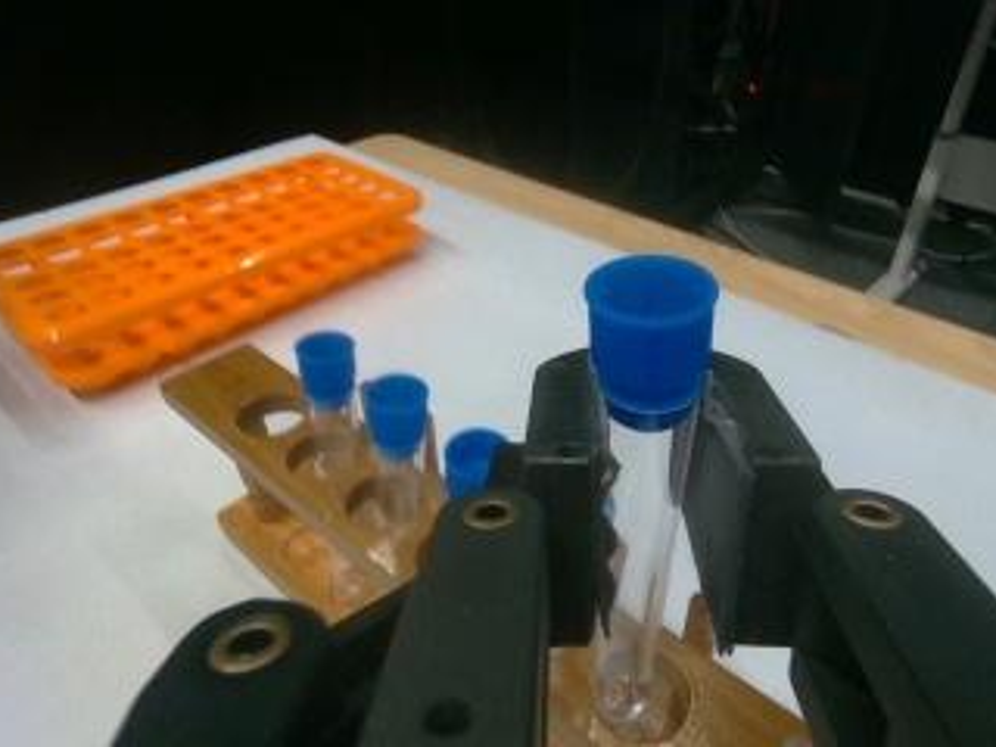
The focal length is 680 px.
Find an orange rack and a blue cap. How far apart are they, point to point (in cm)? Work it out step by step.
Orange rack: at (122, 287), depth ≈ 36.2 cm
Blue cap: at (652, 291), depth ≈ 7.0 cm
Gap across the image ≈ 25.4 cm
Depth gap = 36.2 - 7.0 = 29.2 cm
Straight-line distance = sqrt(gap across the image^2 + depth gap^2) = sqrt(25.4^2 + 29.2^2) = 38.7 cm
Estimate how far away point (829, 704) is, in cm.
6.8
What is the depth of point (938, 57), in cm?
184.5
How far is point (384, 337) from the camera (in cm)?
41.1
